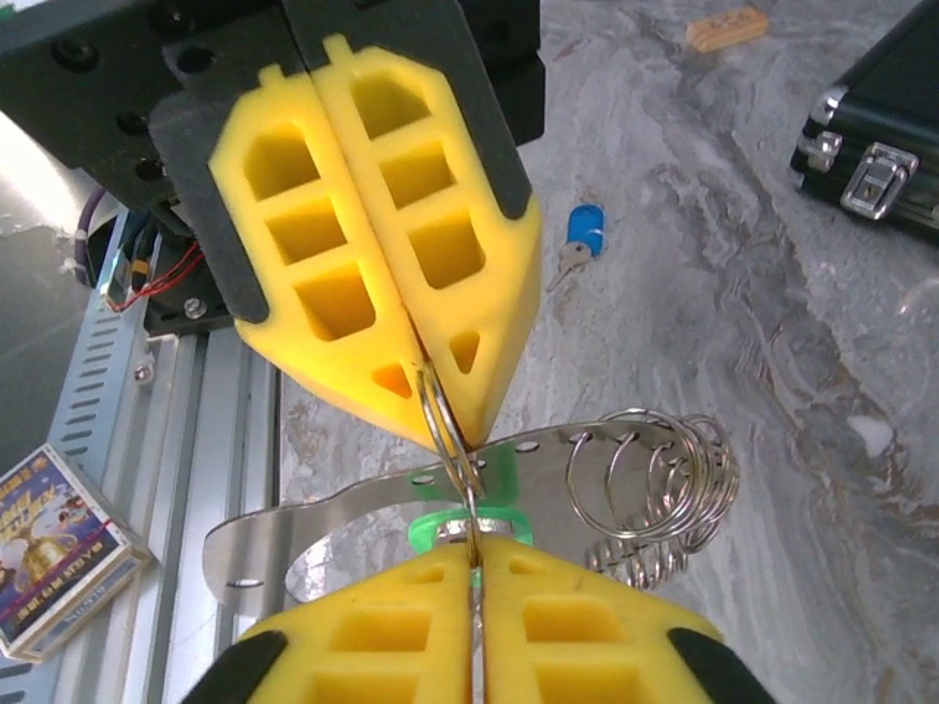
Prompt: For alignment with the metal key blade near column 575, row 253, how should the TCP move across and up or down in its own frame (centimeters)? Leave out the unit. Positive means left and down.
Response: [-6.6, 2.6]

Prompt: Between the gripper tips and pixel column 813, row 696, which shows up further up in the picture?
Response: the gripper tips

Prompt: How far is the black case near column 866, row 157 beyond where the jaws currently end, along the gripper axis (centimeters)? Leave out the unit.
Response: 26.4

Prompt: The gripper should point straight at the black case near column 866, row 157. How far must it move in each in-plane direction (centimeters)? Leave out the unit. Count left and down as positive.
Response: [-22.2, -3.5]

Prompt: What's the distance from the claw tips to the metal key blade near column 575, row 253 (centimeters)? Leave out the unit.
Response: 29.5

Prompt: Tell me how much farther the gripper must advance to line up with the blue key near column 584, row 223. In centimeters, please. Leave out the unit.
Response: 30.2

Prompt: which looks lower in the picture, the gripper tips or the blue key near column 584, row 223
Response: the gripper tips

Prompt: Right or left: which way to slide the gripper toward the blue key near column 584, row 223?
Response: right

